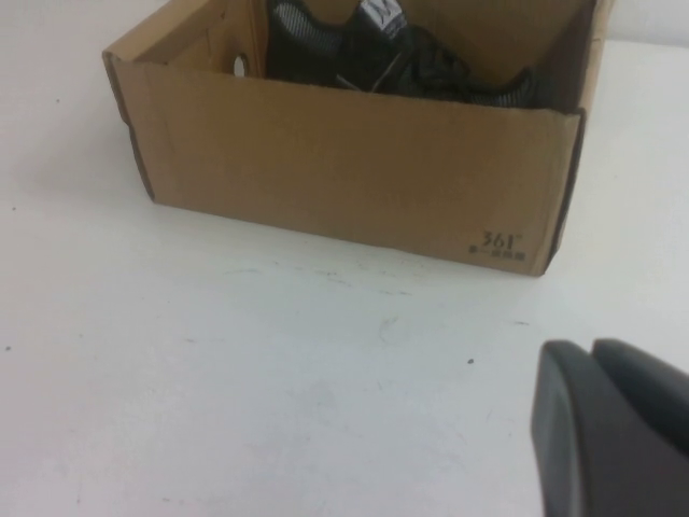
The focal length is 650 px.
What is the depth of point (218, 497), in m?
0.341
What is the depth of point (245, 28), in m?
0.613
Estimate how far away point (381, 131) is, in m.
0.412
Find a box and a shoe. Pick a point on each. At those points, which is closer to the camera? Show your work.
Box: pixel (458, 182), depth ≈ 41.8 cm
Shoe: pixel (377, 53), depth ≈ 52.5 cm
Depths: 41.8 < 52.5
Closer to the camera: box
